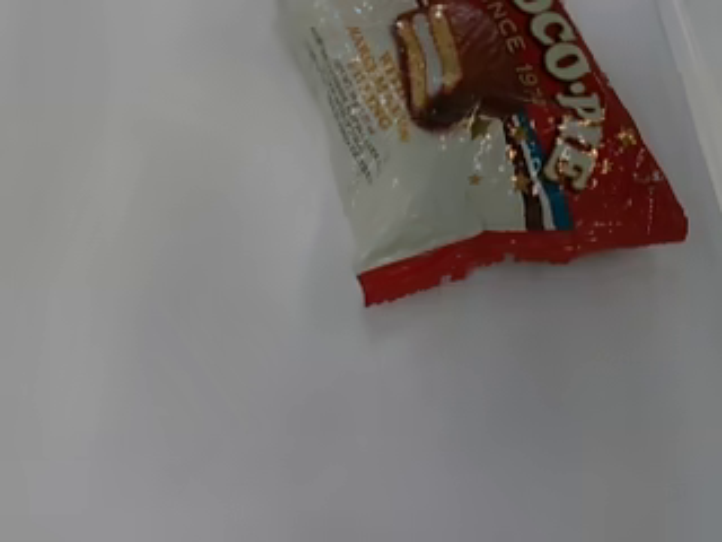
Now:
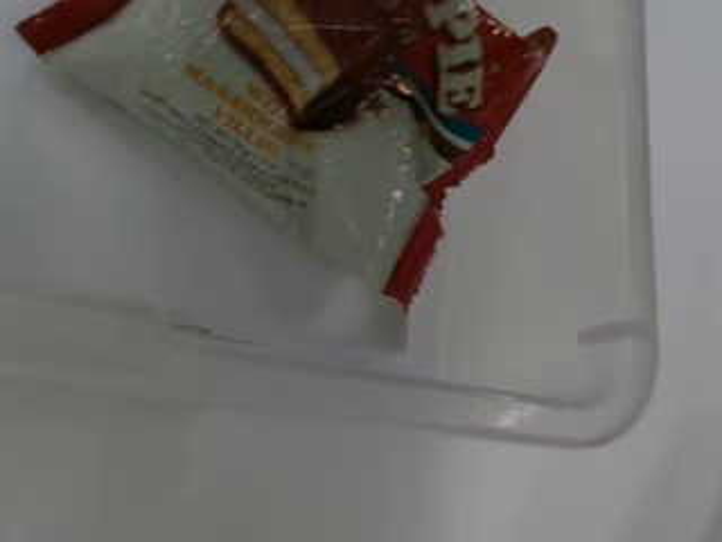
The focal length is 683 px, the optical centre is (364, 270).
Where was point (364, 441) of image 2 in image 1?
out of view
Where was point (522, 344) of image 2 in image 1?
out of view
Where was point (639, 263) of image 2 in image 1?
out of view
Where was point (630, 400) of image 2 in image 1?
out of view
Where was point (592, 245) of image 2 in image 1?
out of view
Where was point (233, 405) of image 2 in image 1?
out of view
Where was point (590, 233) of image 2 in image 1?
out of view
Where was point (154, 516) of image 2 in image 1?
out of view
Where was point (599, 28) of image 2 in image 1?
out of view
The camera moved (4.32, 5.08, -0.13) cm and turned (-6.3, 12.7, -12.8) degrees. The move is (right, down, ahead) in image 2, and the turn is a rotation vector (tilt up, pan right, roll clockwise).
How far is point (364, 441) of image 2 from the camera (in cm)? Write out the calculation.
Same point in image 1: out of view, so can't triangulate
Depth by eye ≈ 32.6 cm
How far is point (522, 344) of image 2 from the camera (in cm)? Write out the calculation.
Same point in image 1: out of view, so can't triangulate
Depth by eye ≈ 37.2 cm
